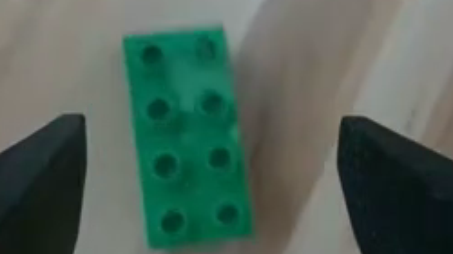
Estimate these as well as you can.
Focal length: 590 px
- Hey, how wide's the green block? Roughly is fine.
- ~0.03 m.
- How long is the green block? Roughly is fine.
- ~0.06 m.
